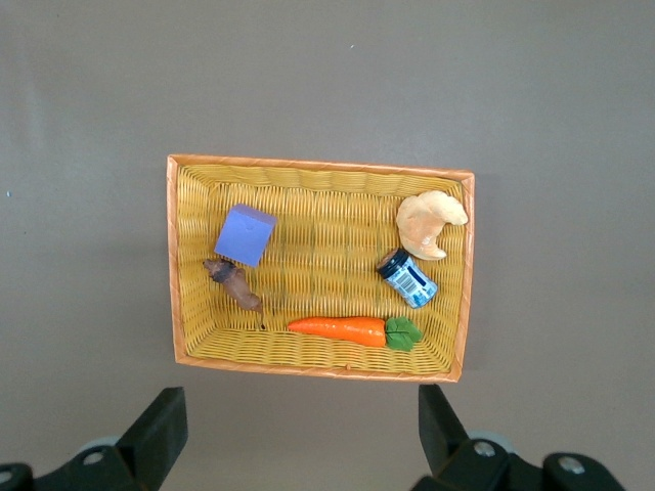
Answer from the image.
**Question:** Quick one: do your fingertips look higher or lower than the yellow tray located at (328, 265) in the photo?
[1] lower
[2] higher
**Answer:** 1

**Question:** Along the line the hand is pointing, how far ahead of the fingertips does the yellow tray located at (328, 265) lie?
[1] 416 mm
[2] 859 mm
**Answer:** 1

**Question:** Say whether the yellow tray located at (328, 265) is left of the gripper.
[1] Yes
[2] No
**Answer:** 2

